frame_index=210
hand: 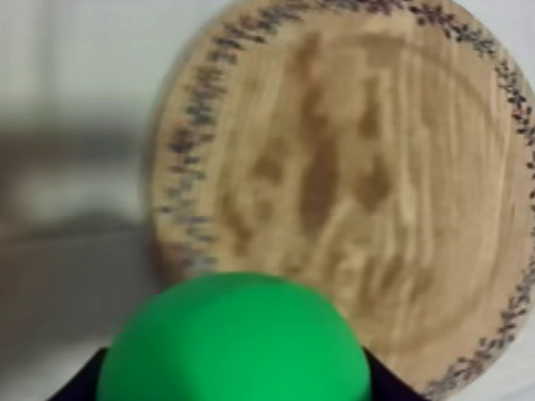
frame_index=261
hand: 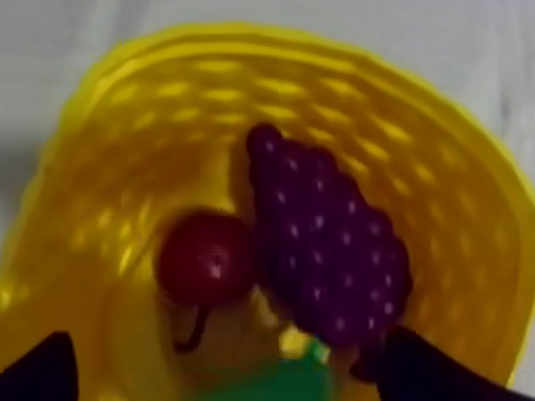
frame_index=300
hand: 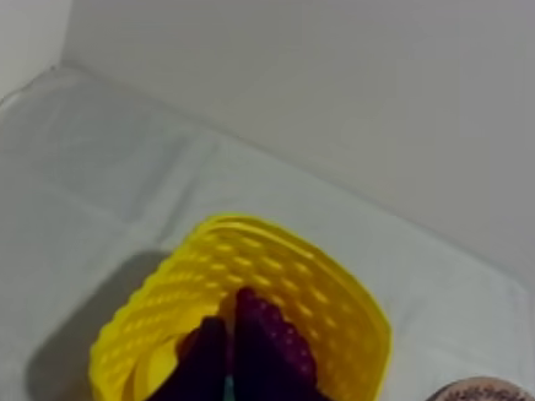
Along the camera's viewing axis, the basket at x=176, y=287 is 0.39 meters out.
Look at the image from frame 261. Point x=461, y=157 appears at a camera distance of 0.20 meters.
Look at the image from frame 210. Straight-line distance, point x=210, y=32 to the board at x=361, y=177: 0.12 meters.
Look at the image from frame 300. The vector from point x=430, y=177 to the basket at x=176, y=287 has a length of 0.43 meters.
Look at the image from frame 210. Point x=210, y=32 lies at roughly 0.25 meters from the camera.
